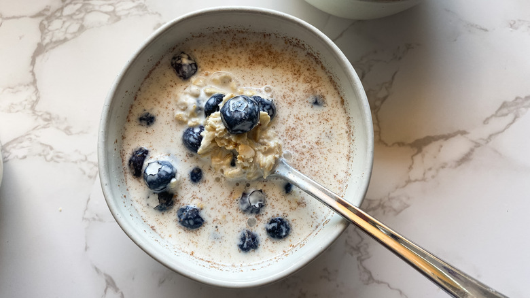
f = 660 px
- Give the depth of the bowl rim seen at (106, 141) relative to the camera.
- 323 mm
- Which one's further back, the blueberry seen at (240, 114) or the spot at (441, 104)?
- the spot at (441, 104)
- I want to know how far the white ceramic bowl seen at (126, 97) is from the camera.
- 336 mm
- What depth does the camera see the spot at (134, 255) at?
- 361 mm
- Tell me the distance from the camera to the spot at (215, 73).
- 346 mm
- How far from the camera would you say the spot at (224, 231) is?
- 334 mm
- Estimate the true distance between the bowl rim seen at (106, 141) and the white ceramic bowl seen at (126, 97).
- 27 mm
